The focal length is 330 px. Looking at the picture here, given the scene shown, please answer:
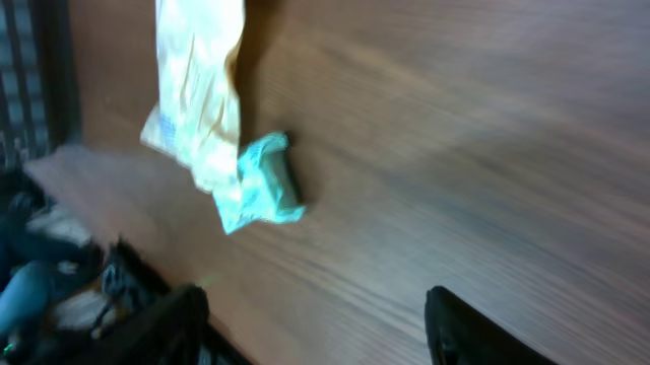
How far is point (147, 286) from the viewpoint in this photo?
1.477ft

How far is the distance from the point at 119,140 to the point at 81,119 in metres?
0.106

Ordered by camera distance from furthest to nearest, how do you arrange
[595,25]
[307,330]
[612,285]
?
[307,330]
[612,285]
[595,25]

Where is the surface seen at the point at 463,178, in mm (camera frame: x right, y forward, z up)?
(88, 204, 1)

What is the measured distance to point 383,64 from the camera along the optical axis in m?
0.215

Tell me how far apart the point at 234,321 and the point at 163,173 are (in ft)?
0.646

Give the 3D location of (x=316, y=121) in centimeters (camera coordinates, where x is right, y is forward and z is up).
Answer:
(-0.4, 25.5, 4.6)

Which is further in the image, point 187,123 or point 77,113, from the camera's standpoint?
point 77,113

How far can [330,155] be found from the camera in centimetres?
25.5

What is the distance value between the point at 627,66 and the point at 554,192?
0.219 feet

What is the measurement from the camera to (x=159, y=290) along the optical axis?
17.88 inches

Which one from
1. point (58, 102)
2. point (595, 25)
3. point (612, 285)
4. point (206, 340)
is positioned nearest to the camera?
point (595, 25)

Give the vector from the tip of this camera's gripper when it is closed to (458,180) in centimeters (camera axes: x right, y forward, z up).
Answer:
(8.6, 11.1, 3.5)

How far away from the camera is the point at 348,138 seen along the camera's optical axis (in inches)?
9.54

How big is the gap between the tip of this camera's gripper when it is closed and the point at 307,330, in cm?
25.0

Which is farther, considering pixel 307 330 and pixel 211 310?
pixel 211 310

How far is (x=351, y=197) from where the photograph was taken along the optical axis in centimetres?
25.3

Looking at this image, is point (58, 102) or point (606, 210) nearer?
point (606, 210)

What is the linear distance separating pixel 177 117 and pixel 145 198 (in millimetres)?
219

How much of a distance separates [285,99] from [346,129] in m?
0.060

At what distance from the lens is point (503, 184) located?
192 mm

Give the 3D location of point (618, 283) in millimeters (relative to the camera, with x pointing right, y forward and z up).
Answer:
(156, 172, -54)

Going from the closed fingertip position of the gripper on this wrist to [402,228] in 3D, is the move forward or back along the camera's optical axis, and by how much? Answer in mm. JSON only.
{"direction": "forward", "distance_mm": 141}

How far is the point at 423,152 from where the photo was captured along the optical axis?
214 mm

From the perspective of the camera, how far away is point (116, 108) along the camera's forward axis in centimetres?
42.2

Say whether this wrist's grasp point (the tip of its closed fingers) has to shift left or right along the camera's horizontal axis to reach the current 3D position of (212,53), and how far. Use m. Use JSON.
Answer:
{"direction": "left", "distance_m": 0.082}

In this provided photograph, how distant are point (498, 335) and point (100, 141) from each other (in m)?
0.547
